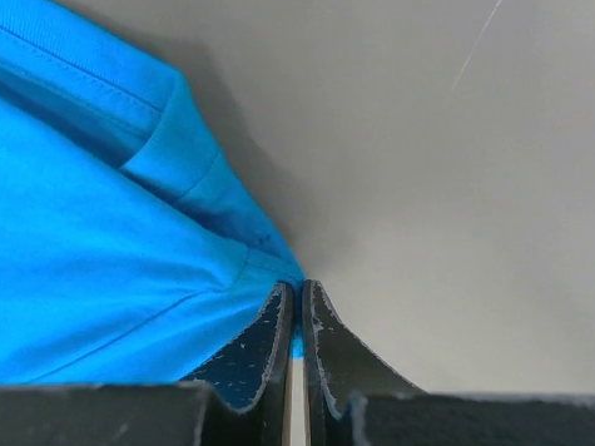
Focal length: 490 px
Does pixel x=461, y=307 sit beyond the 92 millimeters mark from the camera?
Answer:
Yes
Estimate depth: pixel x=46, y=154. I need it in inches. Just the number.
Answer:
5.6
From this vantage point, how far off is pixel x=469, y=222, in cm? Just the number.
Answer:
16.3
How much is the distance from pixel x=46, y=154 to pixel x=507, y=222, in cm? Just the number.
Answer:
14.6
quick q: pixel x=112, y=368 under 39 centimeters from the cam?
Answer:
Yes
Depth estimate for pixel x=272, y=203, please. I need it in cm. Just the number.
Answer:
16.3
